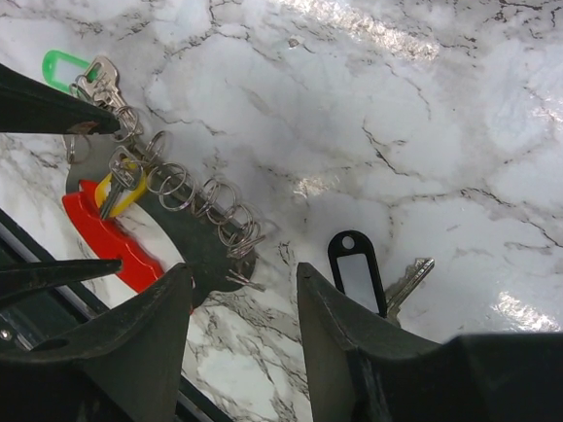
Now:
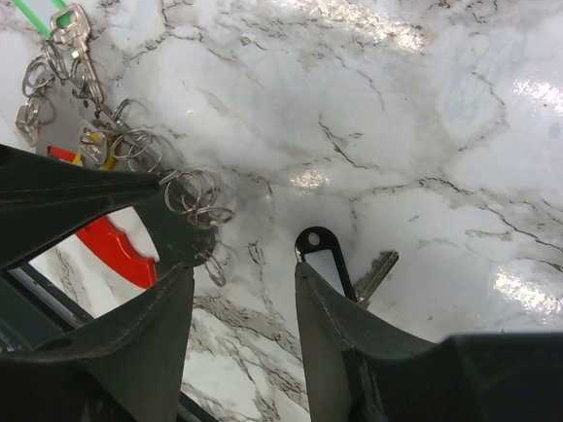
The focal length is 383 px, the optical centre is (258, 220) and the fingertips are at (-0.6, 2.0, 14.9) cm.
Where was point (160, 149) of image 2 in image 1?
[194, 148]
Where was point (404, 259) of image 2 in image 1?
[439, 267]
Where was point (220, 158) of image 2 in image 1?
[257, 157]
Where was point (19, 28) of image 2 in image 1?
[60, 17]
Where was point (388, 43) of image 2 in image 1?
[440, 53]
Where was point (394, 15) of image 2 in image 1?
[448, 26]
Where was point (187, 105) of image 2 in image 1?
[227, 103]
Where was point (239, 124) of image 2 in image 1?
[280, 124]
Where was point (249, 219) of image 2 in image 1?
[282, 219]
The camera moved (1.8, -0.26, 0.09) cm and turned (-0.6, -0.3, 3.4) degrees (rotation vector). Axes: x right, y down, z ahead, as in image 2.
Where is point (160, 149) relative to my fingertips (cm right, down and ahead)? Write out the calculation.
Same point in image 1: (194, 148)
Lens distortion: small
With the camera's turn undone = (194, 148) rotated by (0.6, 0.3, -3.4) degrees = (192, 148)
Disparity in x = 192 - 160 = 32 px
Pixels from centre = 192 - 258 = -66 px
Depth = (focal length × move right - pixels from centre × move ahead) / disparity = (383 × 1.8 - (-66) × 0.09) / 32 = (689.4 - (-5.94)) / 32 = 695.34 / 32 = 21.7 cm
Right of the camera = (x - centre x) × depth / focal length = (160 - 258) × 21.7 / 383 = -5.6 cm
Down from the camera = (y - centre y) × depth / focal length = (149 - 220) × 21.7 / 383 = -4.0 cm
From the fingertips = (right, down, depth) - fingertips = (-5.6, -4.0, 21.7) - (-0.6, 2.0, 14.9) = (-5.0, -6.0, 6.8) cm
If I closed now, would that point be between the fingertips? no
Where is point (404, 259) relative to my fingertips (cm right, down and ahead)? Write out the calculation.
Same point in image 1: (439, 267)
Lens distortion: small
With the camera's turn undone = (439, 267) rotated by (0.6, 0.3, -3.4) degrees = (444, 252)
Disparity in x = 444 - 404 = 40 px
Pixels from centre = 444 - 258 = 186 px
Depth = (focal length × move right - pixels from centre × move ahead) / disparity = (383 × 1.8 - 186 × 0.09) / 40 = (689.4 - 16.74) / 40 = 672.66 / 40 = 16.8 cm
Right of the camera = (x - centre x) × depth / focal length = (404 - 258) × 16.8 / 383 = 6.4 cm
Down from the camera = (y - centre y) × depth / focal length = (259 - 220) × 16.8 / 383 = 1.7 cm
From the fingertips = (right, down, depth) - fingertips = (6.4, 1.7, 16.8) - (-0.6, 2.0, 14.9) = (7.0, -0.3, 1.9) cm
If I closed now, would that point be between the fingertips? no
